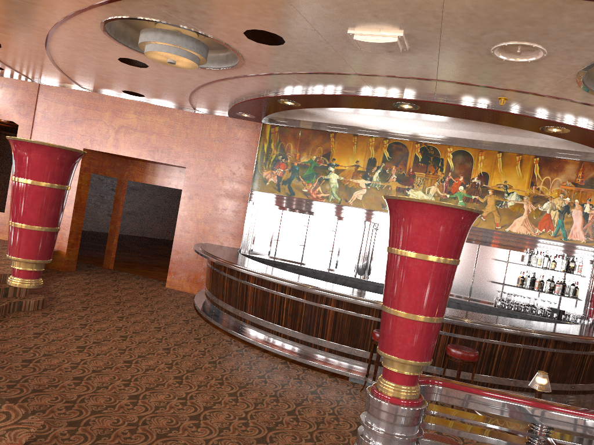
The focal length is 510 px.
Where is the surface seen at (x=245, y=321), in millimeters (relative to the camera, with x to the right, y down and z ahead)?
(-739, 1330, 7407)

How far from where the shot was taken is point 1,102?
10.1 m

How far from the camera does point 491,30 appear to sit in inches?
161

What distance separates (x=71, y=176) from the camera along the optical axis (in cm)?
272

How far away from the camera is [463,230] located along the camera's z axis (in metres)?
1.91

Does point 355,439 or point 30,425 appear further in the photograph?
point 355,439

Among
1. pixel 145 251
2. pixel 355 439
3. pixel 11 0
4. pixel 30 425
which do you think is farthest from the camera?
pixel 145 251

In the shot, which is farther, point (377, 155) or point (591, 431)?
point (377, 155)

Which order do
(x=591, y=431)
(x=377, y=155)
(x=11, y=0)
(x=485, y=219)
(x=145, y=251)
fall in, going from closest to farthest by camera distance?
(x=591, y=431), (x=11, y=0), (x=485, y=219), (x=377, y=155), (x=145, y=251)

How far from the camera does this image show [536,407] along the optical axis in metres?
2.21

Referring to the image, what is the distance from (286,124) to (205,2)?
17.6 ft

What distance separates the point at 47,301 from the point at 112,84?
13.0 ft

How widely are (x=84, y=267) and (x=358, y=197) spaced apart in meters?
6.04

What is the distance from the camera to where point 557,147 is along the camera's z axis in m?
8.33

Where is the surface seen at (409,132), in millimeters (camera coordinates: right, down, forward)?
(1995, -1721, 9095)

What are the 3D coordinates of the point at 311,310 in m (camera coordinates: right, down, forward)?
(0.19, 1.05, 6.66)

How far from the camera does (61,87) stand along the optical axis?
1007cm

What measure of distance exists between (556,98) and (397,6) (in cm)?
252

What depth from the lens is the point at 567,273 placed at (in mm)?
8463

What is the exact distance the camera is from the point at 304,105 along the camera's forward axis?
25.5ft

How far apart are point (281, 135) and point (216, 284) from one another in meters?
3.36

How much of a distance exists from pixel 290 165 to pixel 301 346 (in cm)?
416

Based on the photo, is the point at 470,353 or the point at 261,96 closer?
the point at 470,353
